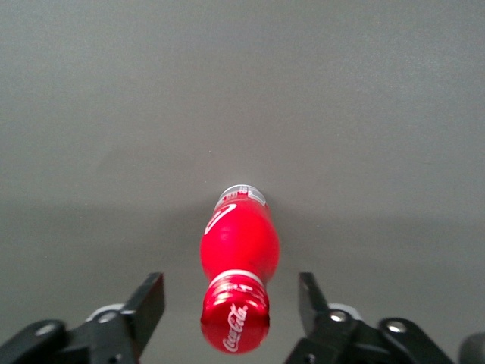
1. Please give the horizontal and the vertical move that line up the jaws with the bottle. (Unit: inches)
0.2 inches right; 0.7 inches up.
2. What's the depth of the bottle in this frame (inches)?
Approx. 6.5 inches.
